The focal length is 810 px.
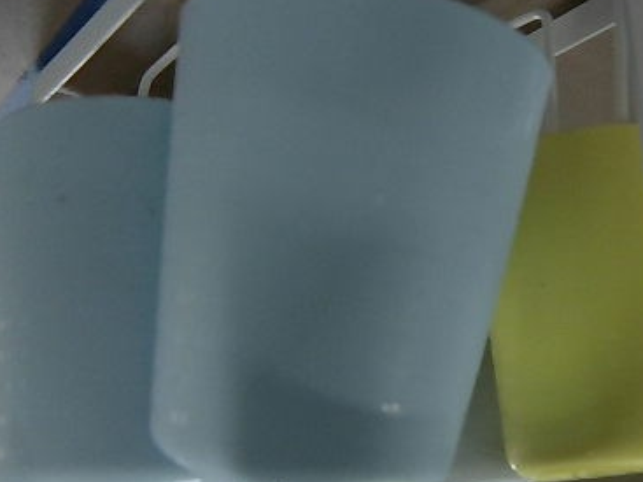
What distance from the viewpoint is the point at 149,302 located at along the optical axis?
0.170 meters

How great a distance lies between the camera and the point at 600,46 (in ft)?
0.976

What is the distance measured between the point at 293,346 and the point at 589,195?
10.3 cm

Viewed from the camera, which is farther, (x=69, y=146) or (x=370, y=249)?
(x=69, y=146)

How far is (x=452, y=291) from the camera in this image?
140 millimetres

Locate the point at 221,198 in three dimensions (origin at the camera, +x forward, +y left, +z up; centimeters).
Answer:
(14.0, 1.7, 0.7)

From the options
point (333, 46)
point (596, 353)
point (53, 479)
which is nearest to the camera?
point (333, 46)

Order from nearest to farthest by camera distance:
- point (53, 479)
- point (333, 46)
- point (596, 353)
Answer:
point (333, 46), point (53, 479), point (596, 353)

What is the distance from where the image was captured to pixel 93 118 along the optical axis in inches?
6.99

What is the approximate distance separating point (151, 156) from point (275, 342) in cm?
6.1

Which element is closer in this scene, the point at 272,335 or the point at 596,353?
the point at 272,335

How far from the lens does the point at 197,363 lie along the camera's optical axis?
14.1 centimetres

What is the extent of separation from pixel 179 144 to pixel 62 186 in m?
0.037

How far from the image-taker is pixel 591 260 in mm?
198

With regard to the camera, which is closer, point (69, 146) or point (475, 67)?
point (475, 67)

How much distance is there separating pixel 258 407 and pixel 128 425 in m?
0.042

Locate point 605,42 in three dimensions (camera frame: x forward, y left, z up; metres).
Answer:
(0.296, -0.107, 0.075)

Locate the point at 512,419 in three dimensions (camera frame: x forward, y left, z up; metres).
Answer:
(0.216, -0.052, -0.048)

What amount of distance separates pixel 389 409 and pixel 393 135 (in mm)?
45

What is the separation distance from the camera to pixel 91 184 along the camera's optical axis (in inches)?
6.88

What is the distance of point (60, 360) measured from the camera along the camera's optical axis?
16.8 cm

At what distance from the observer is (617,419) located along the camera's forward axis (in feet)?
0.624

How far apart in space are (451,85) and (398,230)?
1.02 inches
